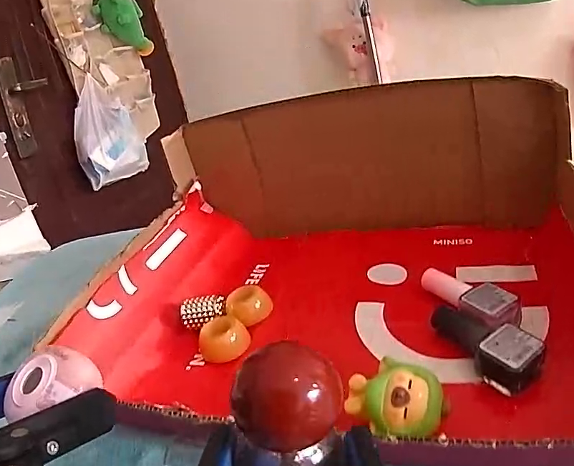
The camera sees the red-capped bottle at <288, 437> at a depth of 0.090 m.
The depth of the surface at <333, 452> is 0.099 m.
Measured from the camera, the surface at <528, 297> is 0.279 m away.
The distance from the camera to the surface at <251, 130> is 0.414 m.
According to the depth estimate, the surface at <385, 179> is 0.392 m from the camera.
